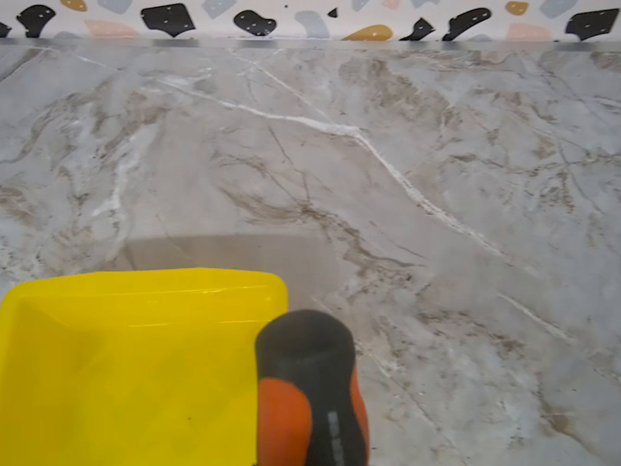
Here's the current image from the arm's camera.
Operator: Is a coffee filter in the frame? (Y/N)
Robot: N
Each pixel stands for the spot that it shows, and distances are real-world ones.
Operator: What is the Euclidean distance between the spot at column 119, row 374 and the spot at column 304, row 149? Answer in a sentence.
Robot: The spot at column 119, row 374 and the spot at column 304, row 149 sit about 248 millimeters from each other.
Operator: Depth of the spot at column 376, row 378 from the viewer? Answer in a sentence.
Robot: In camera coordinates, the spot at column 376, row 378 has a depth of 297 millimeters.
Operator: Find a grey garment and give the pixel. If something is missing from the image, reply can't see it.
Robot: can't see it
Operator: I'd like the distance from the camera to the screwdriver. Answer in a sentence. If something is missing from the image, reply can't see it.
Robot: In this image, the depth of the screwdriver is roughly 77 millimeters.
